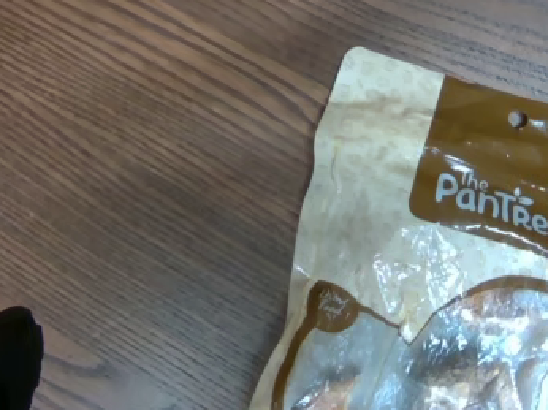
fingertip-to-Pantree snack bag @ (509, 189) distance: 13.6 cm.
